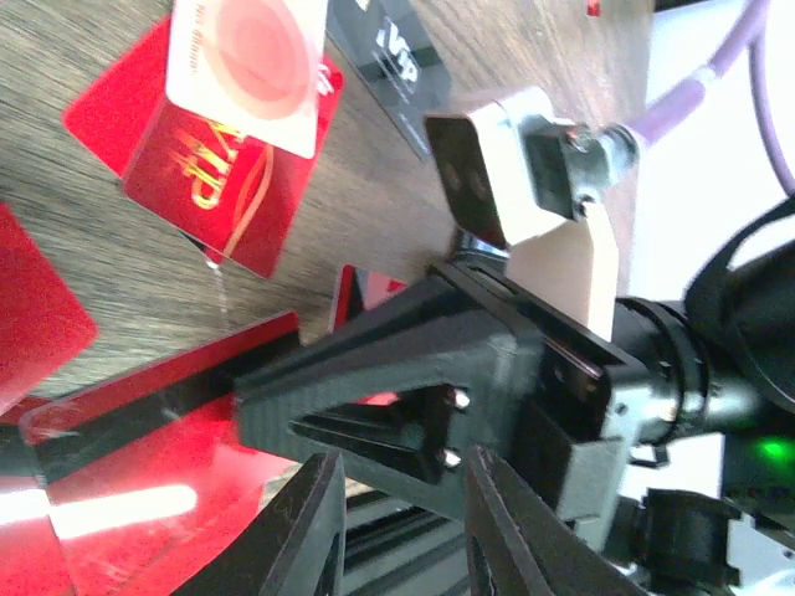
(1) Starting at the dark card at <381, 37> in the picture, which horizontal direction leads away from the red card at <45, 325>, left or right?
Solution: Right.
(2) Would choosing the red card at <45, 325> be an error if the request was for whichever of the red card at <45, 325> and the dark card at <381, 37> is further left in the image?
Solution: No.
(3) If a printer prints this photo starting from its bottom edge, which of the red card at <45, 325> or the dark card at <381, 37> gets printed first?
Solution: The red card.
